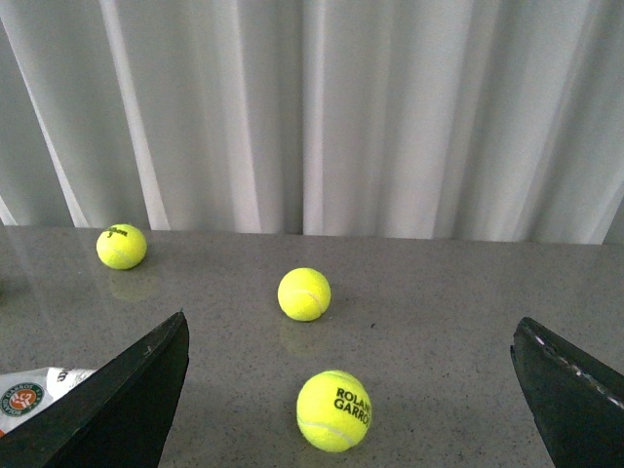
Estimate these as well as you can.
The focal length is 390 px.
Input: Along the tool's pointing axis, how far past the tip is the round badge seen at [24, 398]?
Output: 15.5cm
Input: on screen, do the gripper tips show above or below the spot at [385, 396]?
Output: above
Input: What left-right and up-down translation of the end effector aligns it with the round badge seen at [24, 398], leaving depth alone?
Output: 27.2cm to the left; 23.4cm down
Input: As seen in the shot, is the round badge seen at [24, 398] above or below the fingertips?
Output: below
